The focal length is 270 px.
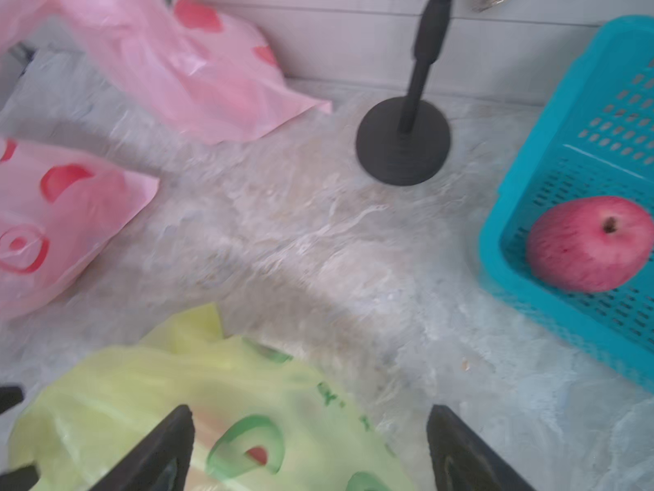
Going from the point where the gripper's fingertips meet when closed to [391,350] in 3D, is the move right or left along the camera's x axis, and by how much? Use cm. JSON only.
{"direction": "right", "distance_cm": 7.2}

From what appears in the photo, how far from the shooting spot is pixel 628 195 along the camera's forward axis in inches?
12.58

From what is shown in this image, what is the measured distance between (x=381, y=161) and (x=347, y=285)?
150mm

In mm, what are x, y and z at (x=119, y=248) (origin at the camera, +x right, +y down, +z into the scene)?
(-283, 5, 357)

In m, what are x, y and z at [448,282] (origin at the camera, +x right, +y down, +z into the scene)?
(0.132, 0.039, 0.308)

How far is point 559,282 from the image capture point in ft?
0.875

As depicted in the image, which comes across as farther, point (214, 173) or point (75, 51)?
point (75, 51)

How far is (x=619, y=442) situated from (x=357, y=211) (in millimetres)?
313

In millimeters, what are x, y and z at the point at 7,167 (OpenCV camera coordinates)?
(-350, -80, 283)

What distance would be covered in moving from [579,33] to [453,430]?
1.313 ft

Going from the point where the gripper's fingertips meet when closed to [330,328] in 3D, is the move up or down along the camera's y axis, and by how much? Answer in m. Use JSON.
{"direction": "down", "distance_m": 0.032}

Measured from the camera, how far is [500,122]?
14.36 inches

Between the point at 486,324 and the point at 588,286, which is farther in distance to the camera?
the point at 486,324

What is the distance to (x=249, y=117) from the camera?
327mm

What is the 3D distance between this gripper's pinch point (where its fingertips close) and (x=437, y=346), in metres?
0.234

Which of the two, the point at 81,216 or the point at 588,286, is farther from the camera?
the point at 81,216

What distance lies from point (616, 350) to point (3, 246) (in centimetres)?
53.4

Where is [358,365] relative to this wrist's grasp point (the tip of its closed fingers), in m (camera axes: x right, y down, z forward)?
(0.037, 0.065, 0.196)

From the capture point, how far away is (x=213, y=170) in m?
0.382

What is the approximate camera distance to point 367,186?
13.91 inches

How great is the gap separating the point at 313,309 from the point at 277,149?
0.698 feet

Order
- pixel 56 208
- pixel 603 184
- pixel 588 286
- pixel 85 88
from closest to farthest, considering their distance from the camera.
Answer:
pixel 588 286, pixel 56 208, pixel 603 184, pixel 85 88

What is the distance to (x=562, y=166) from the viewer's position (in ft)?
1.101

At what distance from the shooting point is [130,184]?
346 mm

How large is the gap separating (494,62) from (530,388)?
0.335m

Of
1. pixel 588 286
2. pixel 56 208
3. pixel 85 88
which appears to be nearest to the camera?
pixel 588 286

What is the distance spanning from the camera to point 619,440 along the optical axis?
0.835 ft
